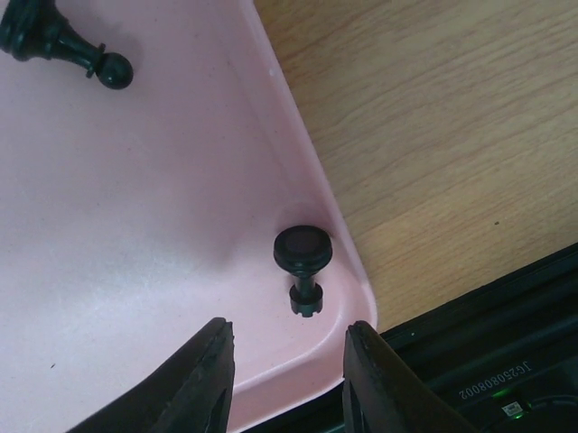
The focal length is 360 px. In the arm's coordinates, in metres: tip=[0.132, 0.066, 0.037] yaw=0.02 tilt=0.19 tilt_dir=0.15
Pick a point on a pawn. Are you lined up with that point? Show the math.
Pawn: pixel (34, 31)
Spot straight below the gripper: (279, 282)
Error right in the image: about -0.050 m
Error up in the image: about 0.075 m
Image right, in the arm's axes = (cos(yaw), sin(yaw)) = (cos(0.02), sin(0.02)) = (1.000, 0.020)
Image up, in the arm's axes = (-sin(yaw), cos(yaw)) = (-0.020, 1.000)
Move = error right * image right + error up * image up = -0.050 * (1.000, 0.020) + 0.075 * (-0.020, 1.000) = (-0.052, 0.074) m
Goal = tip + move = (0.132, 0.066) + (-0.052, 0.074) = (0.080, 0.140) m
Length of the move = sqrt((-0.052)^2 + 0.074^2) = 0.090 m
Lined up (within 0.02 m)? 0.090 >= 0.02, so no
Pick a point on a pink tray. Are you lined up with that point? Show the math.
Pink tray: pixel (149, 194)
Spot straight below the gripper: (279, 282)
Error right in the image: about -0.036 m
Error up in the image: about 0.034 m
Image right, in the arm's axes = (cos(yaw), sin(yaw)) = (cos(0.02), sin(0.02)) = (1.000, 0.020)
Image up, in the arm's axes = (-sin(yaw), cos(yaw)) = (-0.020, 1.000)
Move = error right * image right + error up * image up = -0.036 * (1.000, 0.020) + 0.034 * (-0.020, 1.000) = (-0.037, 0.033) m
Goal = tip + move = (0.132, 0.066) + (-0.037, 0.033) = (0.095, 0.099) m
Length of the move = sqrt((-0.037)^2 + 0.033^2) = 0.050 m
Lined up (within 0.02 m)? 0.050 >= 0.02, so no
